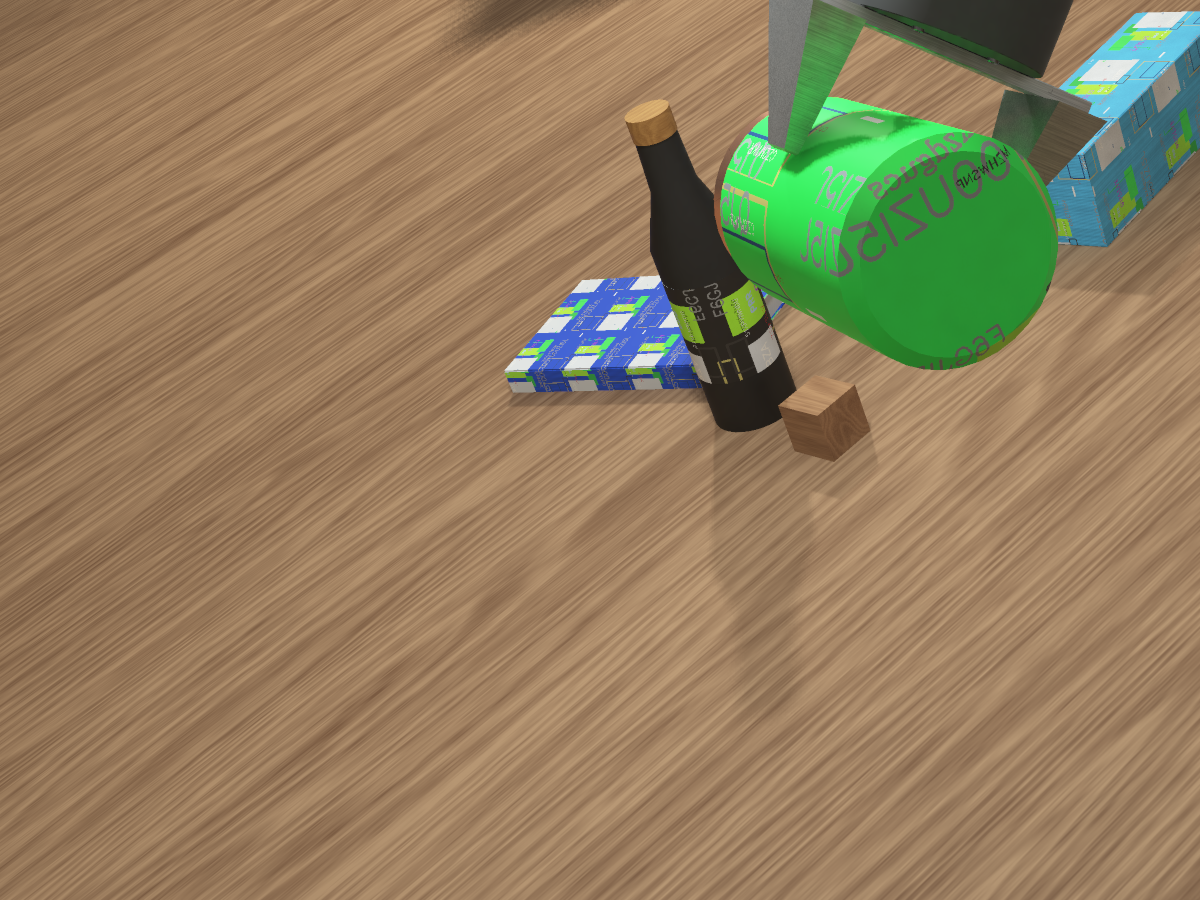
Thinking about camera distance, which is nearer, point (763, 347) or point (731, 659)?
point (731, 659)

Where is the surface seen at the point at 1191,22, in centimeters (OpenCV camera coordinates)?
(43.3, -31.3, 158.9)

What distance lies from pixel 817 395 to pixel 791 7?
61.4cm

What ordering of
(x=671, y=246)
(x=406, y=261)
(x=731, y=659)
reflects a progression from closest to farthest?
(x=731, y=659) < (x=671, y=246) < (x=406, y=261)

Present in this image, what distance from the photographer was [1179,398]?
1.328 meters

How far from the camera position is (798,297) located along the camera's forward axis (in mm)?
832

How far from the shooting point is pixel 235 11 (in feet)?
9.179

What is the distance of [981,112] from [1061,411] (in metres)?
0.476

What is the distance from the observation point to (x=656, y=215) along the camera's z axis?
141.0cm

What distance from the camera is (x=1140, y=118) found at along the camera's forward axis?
1.522m

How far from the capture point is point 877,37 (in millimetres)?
1974

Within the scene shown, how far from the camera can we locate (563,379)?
5.275 ft

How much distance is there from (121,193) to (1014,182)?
1.721 m

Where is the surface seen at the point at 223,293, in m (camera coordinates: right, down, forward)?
(-0.349, -0.145, 2.010)

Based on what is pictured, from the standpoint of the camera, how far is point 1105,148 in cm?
149.5

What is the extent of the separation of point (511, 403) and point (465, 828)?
18.79 inches

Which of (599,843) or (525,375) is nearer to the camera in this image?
(599,843)
